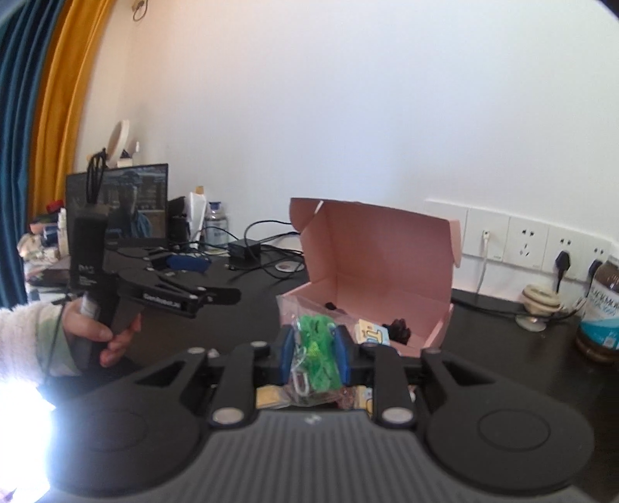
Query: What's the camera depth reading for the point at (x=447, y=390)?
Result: 6.3 cm
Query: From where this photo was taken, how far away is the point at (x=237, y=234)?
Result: 80.3 cm
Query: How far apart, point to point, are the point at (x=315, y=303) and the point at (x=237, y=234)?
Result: 50.4 cm
